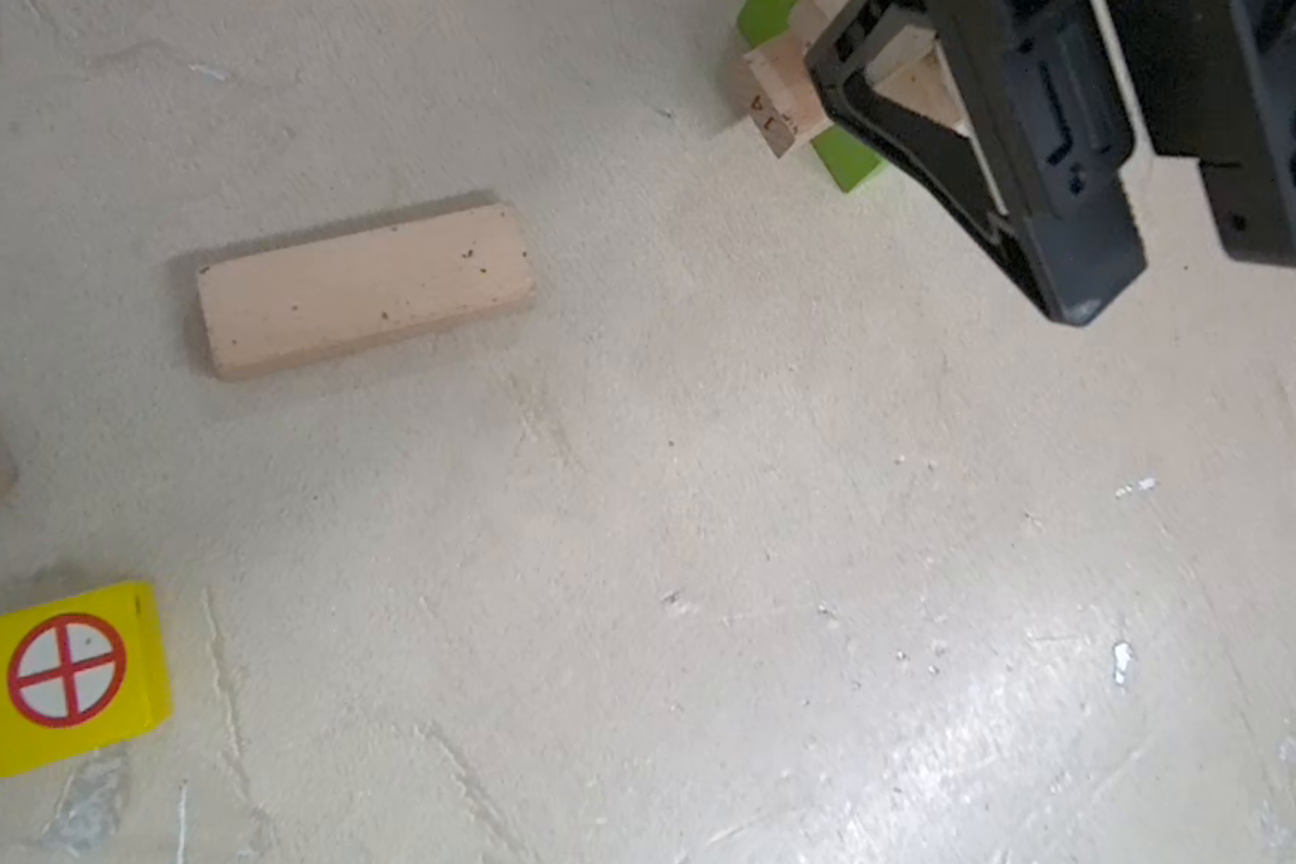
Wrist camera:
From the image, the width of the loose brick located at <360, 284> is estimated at 3 cm.
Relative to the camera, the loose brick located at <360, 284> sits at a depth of 25 cm.
